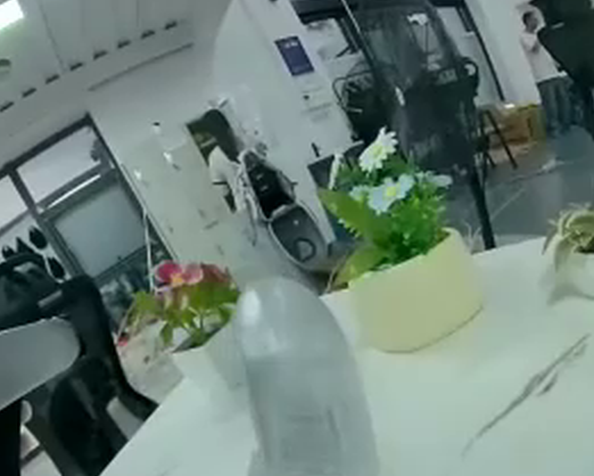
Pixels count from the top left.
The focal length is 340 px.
How far from the surface at (60, 119) is the surface at (212, 210)? (Unit: cm) Return JSON. Answer: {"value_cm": 183}
What's the distance to the surface at (451, 283) from the camera position? (Unit: cm) Return JSON. Answer: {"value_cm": 29}
What depth does the camera see the surface at (431, 401) at? (Unit: cm) Return JSON. Answer: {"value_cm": 21}
Check if the surface at (576, 171) is closer to camera than the surface at (60, 119). Return JSON. Answer: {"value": true}
How far is the surface at (576, 171) from the surface at (451, 283)? (Unit: cm) Return JSON. Answer: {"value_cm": 297}
Verify: the surface at (212, 210) has smaller depth from the camera than the surface at (251, 226). Return JSON. Answer: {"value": false}
How far are the surface at (208, 345) and the surface at (431, 401) from each other? (Unit: cm) Return JSON. Answer: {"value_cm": 23}
